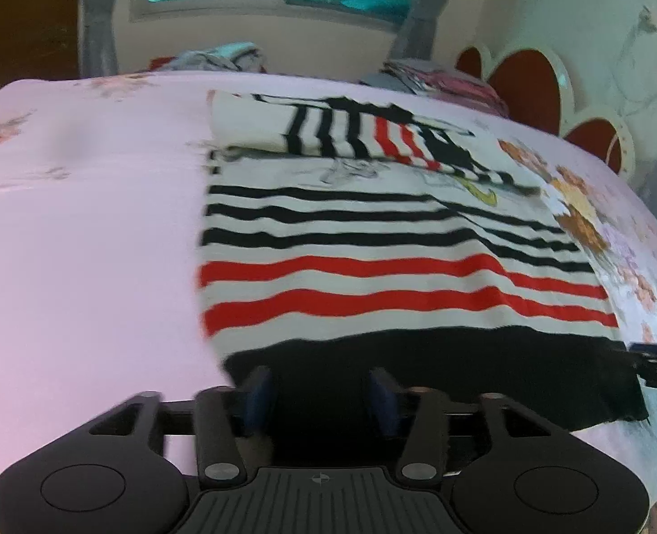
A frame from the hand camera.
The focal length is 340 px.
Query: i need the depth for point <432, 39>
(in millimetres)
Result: 1670 millimeters.
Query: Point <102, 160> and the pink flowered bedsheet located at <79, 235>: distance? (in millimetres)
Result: 153 millimeters.
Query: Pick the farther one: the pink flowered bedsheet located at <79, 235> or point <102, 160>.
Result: Point <102, 160>.
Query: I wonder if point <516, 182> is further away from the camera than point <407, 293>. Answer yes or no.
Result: Yes.
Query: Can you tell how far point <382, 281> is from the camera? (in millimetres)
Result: 234 millimeters.
